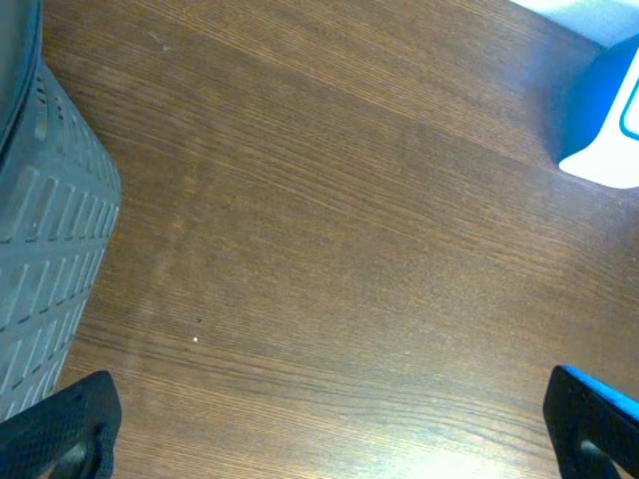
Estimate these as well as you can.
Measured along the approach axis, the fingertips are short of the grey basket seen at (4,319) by 6.4 centimetres.
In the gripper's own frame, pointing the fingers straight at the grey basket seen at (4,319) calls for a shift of 12.7 centimetres left and 2.8 centimetres down.
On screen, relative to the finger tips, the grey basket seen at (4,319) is higher.
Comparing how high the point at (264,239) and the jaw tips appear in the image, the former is higher.
